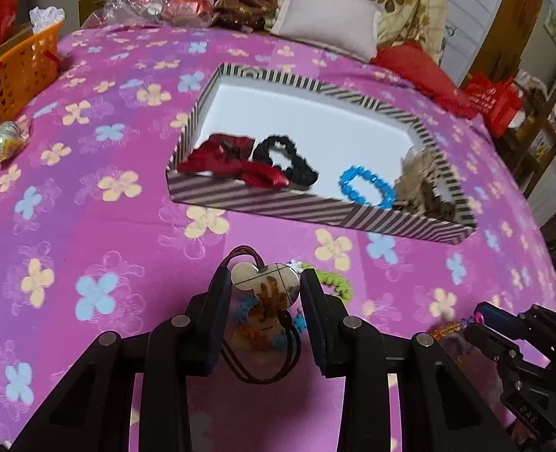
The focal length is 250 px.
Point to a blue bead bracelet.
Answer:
[366,187]

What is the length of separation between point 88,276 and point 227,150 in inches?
5.76

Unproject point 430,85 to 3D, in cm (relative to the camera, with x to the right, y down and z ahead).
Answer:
(50.6, -44.8, 59.5)

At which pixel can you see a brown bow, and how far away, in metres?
(421, 192), 0.240 metres

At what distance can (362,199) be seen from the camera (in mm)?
234

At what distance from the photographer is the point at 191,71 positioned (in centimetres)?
32.9

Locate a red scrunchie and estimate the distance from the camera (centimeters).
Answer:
[228, 155], 17.7 centimeters

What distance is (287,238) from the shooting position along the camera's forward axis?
200 millimetres

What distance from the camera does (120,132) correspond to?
0.727 feet

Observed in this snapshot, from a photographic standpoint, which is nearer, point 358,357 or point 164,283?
point 358,357

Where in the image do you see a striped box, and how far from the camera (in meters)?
[308,206], 0.191 meters

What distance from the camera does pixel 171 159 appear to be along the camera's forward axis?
0.544 ft

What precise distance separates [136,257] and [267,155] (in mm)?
148

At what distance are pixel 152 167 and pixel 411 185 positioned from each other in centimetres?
26.6

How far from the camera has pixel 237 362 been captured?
0.140 m

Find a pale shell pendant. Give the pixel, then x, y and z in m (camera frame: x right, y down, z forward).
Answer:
(268, 292), at (-0.004, 0.032, 0.116)

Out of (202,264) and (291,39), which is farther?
(291,39)

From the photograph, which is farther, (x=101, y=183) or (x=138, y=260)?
(x=101, y=183)

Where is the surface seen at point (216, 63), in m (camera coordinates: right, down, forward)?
(-0.106, -0.288, 0.362)

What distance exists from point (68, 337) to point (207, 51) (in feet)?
1.688

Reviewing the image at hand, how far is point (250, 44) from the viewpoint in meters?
0.462

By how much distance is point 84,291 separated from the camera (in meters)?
0.133

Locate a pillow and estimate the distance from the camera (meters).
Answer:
(328, 27), 0.653 meters
